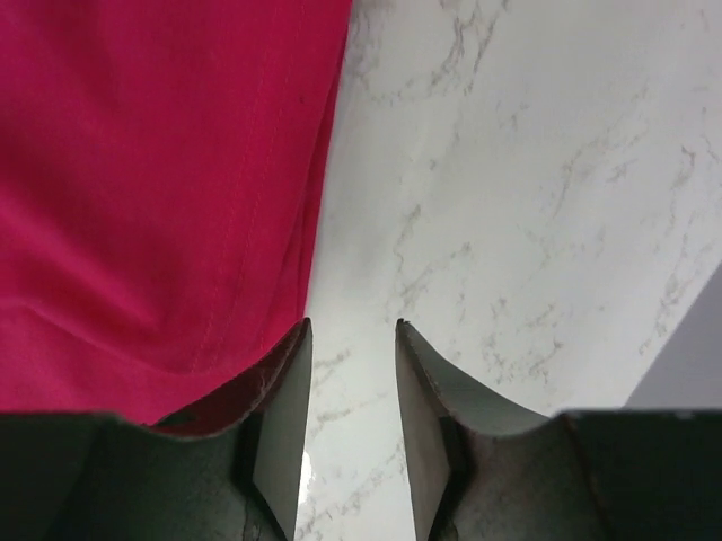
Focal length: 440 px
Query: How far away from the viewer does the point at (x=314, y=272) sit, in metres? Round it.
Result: 0.17 metres
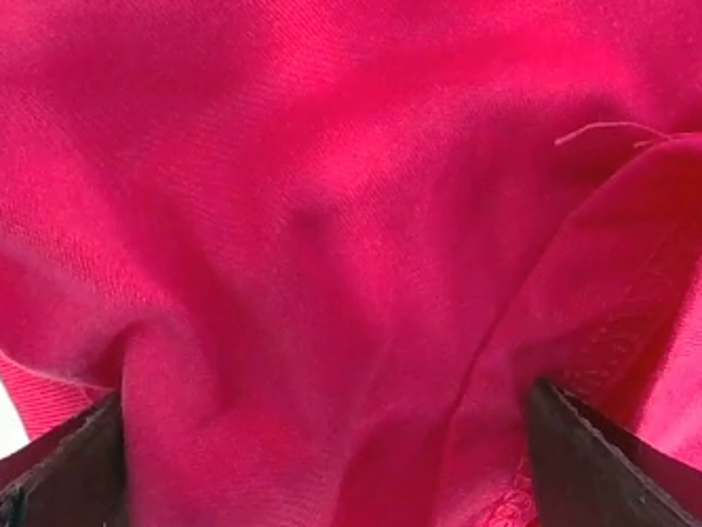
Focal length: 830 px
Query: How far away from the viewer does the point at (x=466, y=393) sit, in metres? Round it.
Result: 0.14 metres
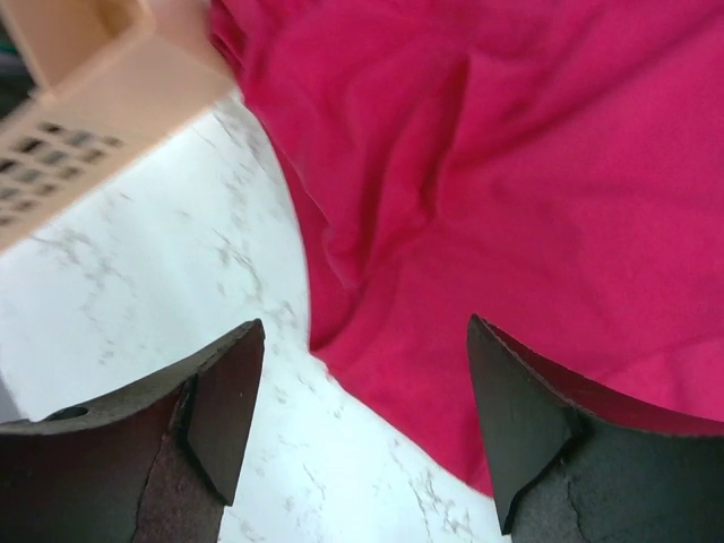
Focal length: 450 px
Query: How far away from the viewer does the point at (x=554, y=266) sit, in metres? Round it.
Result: 0.25 metres
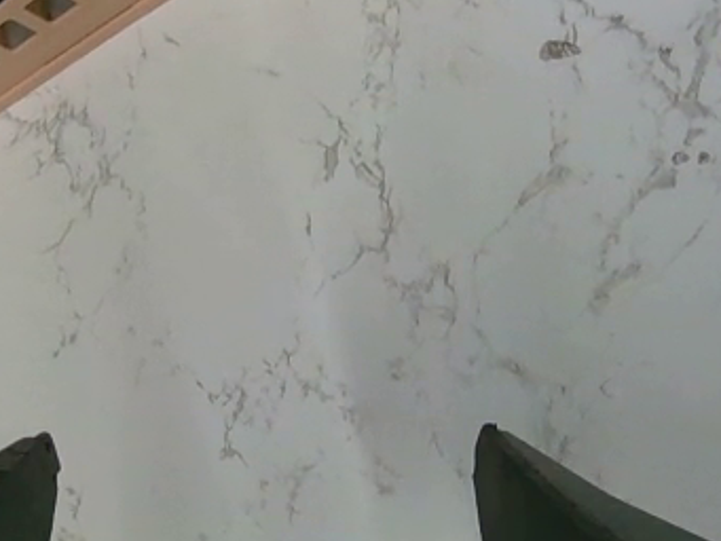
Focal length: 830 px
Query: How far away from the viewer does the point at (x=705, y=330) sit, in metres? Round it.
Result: 0.21 metres
